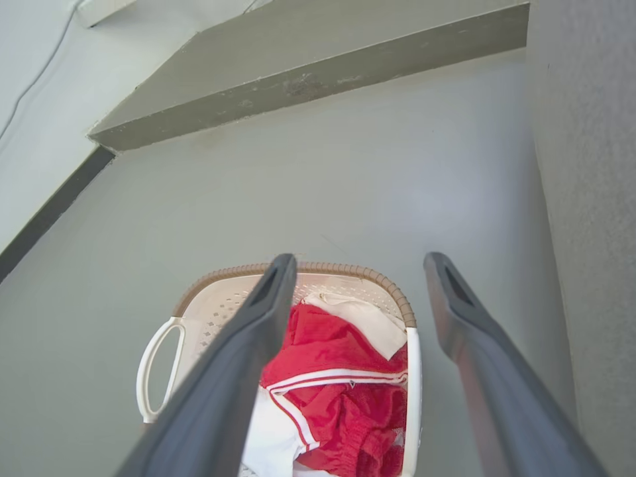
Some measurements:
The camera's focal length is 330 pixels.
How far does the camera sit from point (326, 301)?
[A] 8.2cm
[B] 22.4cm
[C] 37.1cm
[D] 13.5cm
C

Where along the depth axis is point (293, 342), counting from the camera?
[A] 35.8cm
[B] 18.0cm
A

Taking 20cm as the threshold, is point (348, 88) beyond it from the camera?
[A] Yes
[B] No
A

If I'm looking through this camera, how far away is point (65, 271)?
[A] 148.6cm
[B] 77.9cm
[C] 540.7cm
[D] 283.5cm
B

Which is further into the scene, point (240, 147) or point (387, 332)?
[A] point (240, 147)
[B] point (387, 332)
A

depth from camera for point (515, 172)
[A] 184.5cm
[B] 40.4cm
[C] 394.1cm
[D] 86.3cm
B

